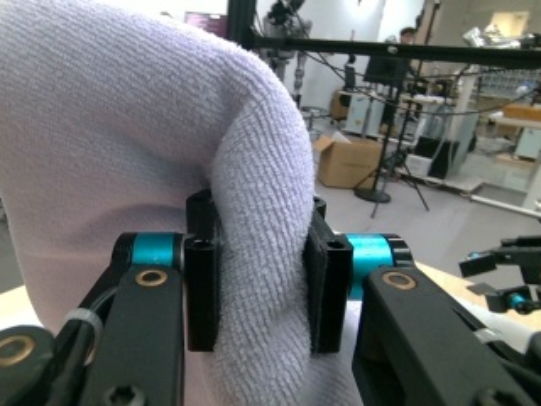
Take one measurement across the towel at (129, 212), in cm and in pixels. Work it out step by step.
Actual span ≈ 8.4 cm
Edge pixels: (12, 235), (313, 176)
Apparent span = √((313 - 12)² + (235 - 176)²) = 307 px
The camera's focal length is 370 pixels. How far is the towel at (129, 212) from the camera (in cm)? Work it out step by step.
Depth = focal length · actual span / apparent span = 370 · 8.4 / 307 = 10.1 cm
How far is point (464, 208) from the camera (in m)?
2.723
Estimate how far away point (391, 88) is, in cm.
321.8
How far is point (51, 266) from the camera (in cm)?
10.3
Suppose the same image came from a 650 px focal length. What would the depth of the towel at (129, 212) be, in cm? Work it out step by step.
Depth = focal length · actual span / apparent span = 650 · 8.4 / 307 = 17.8 cm
